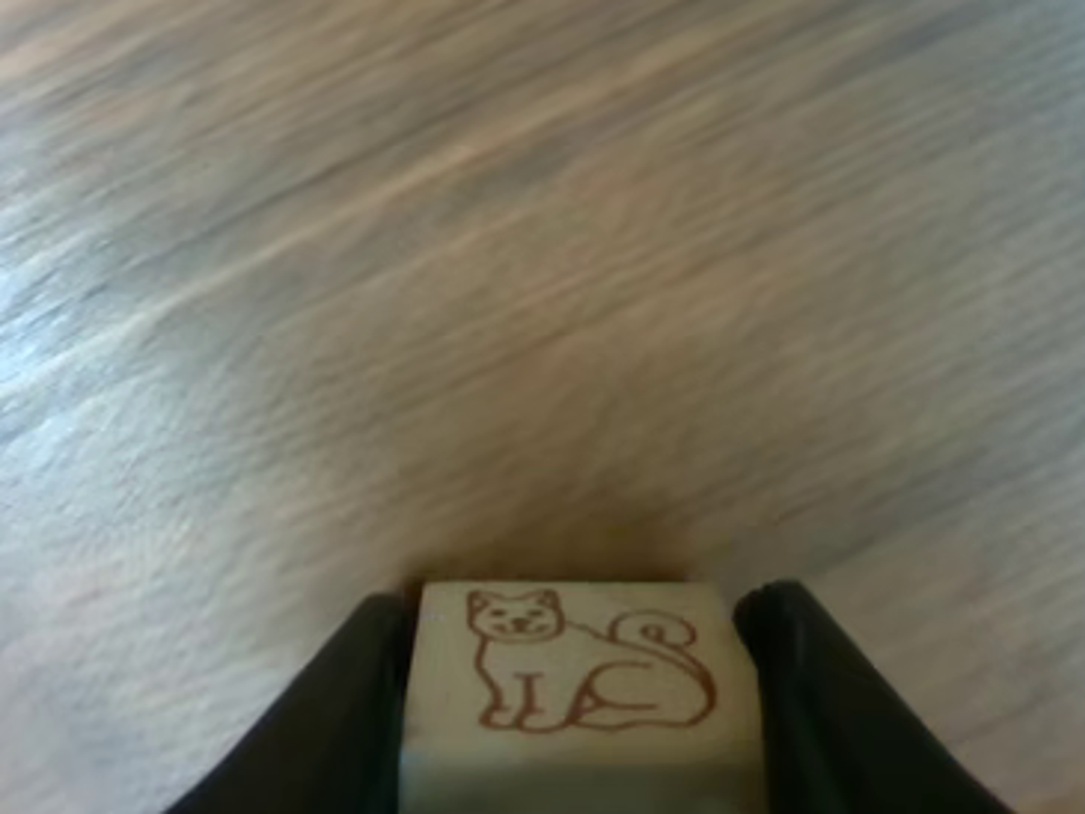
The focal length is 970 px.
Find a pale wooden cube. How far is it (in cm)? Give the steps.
Position in the image: (584, 702)
Edge pixels: (408, 708), (756, 708)
Size in pixels = 756 - 408 = 348 px
Actual size ≈ 2.8 cm
Depth = focal length × actual size / size in pixels = 970 × 2.8 / 348 = 7.8 cm
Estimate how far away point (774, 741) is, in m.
0.08
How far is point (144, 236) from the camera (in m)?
0.09
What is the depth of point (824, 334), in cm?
10.4
